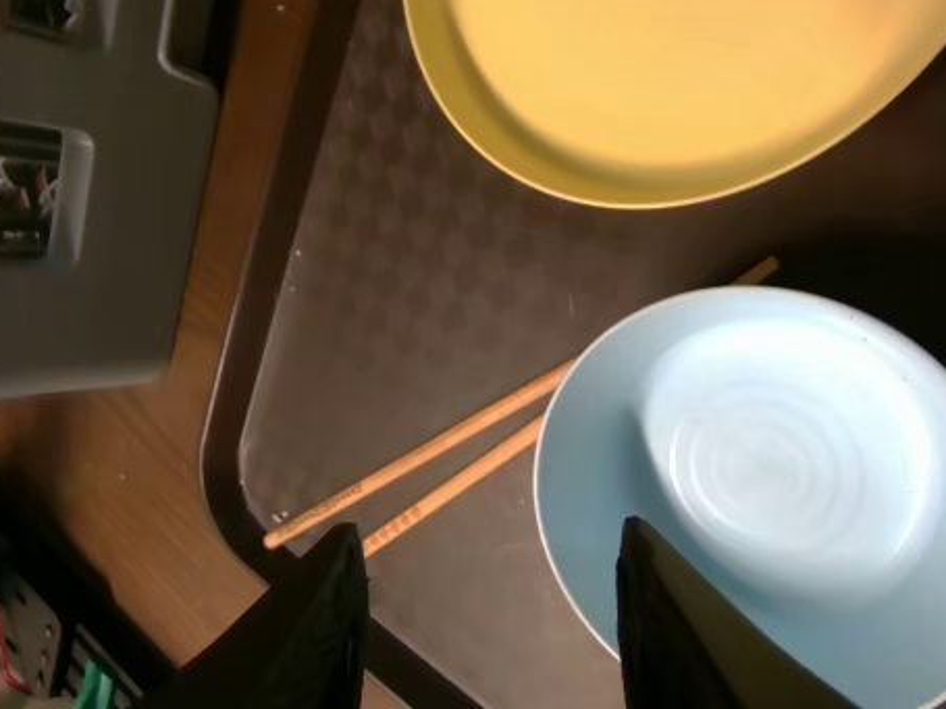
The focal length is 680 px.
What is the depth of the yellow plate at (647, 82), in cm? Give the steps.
Actual size ~ 15.2 cm
Edge pixels: (429, 84), (907, 84)
Apparent size = 907 - 429 = 478 px
Distance from the camera = focal length * actual size / apparent size = 680 * 15.2 / 478 = 21.6 cm
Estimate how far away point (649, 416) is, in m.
0.227
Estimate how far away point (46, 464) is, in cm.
44.1
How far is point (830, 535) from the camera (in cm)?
20.7
